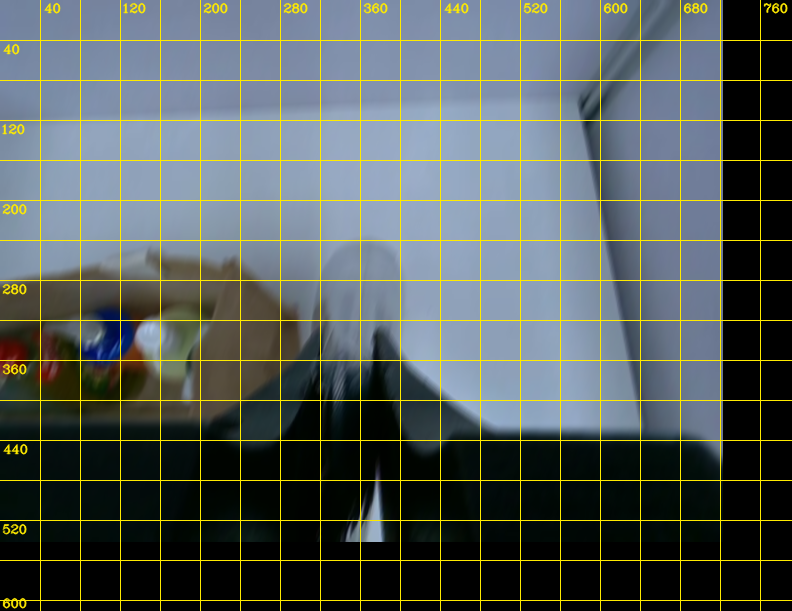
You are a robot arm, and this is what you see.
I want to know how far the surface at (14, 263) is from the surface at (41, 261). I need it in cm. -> roughly 4 cm
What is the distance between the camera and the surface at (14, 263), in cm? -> roughly 61 cm
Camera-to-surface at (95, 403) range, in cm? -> roughly 49 cm
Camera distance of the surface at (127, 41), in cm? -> roughly 53 cm
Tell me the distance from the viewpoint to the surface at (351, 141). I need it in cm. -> roughly 65 cm
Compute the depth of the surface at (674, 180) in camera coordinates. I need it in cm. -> roughly 48 cm
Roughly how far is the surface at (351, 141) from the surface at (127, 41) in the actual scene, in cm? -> roughly 31 cm
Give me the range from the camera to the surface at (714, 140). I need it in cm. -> roughly 43 cm
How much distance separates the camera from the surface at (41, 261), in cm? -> roughly 61 cm
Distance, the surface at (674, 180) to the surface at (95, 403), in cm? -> roughly 69 cm
